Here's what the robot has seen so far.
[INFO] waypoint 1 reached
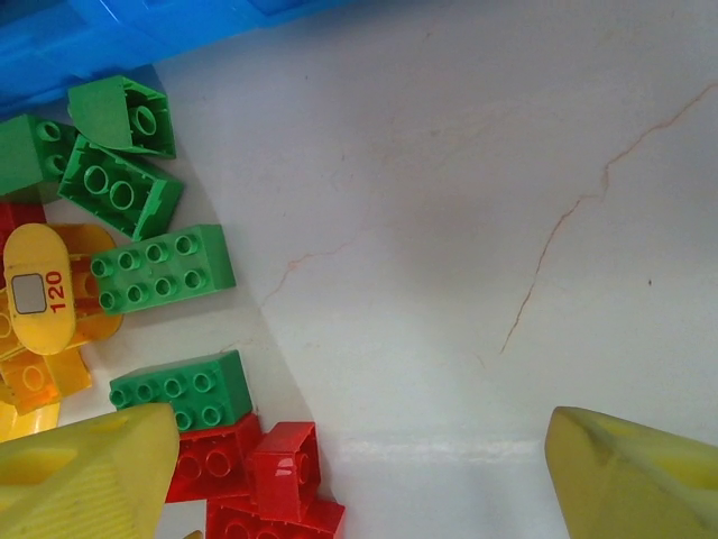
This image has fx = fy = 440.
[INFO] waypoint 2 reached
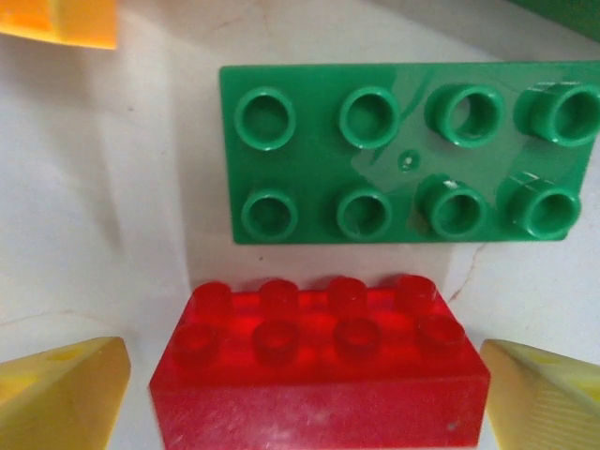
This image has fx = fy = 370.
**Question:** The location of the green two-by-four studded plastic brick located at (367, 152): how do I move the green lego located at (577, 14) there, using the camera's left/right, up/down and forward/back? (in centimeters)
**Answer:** left by 4.1, down by 2.8, back by 0.8

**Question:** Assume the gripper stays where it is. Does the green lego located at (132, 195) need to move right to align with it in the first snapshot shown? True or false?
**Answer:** True.

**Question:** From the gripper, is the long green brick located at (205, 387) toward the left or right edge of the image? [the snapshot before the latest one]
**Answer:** left

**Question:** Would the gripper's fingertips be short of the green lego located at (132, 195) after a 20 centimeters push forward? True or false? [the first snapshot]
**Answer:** False.

